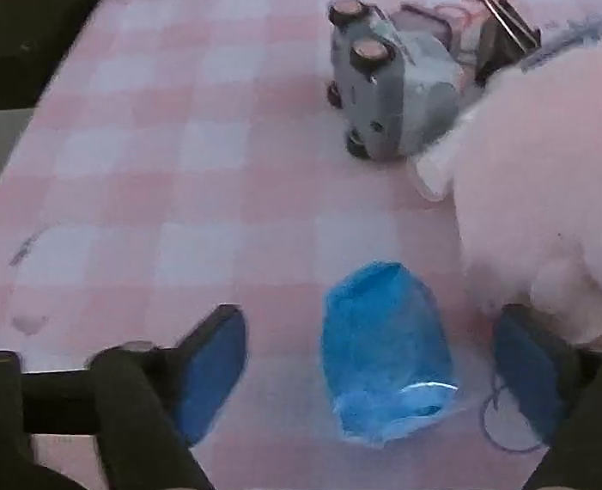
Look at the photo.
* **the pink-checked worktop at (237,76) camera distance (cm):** 27
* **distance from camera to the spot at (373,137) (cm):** 22
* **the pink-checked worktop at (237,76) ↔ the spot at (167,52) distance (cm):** 4
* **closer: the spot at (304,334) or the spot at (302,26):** spot at (304,334)
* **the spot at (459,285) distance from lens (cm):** 19
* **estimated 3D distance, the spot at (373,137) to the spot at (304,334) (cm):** 7
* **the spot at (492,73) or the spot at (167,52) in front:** spot at (492,73)
